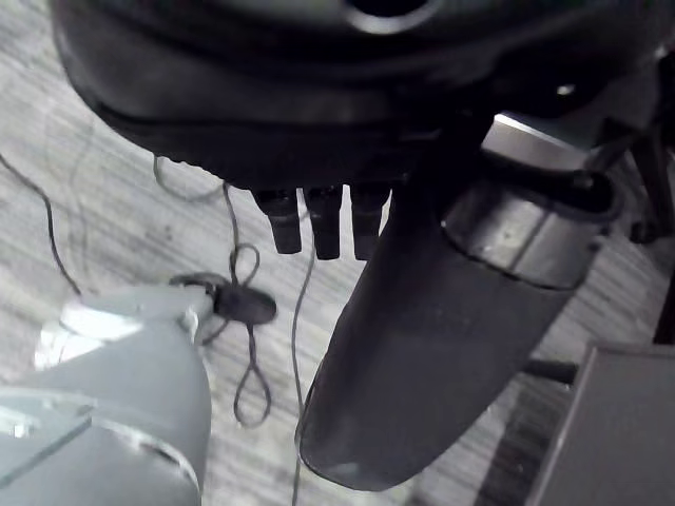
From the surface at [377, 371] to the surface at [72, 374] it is 20 cm.
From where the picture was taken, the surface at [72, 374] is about 18 cm away.
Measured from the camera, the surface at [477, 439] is 74 cm away.
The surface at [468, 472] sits 72 cm from the camera.
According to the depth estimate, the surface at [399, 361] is 7 cm from the camera.
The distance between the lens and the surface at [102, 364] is 20 cm.
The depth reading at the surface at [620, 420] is 42 cm.
